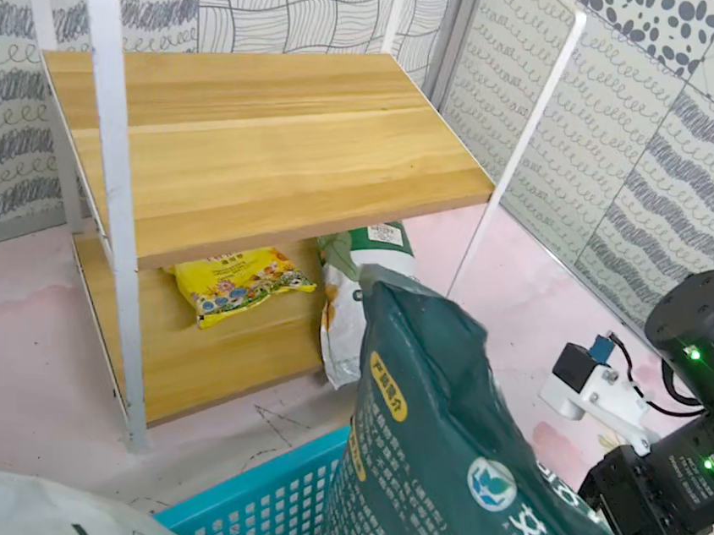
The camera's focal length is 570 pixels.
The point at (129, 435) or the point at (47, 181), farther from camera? The point at (47, 181).
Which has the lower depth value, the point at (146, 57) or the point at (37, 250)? The point at (146, 57).
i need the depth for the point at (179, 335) 0.530 m.
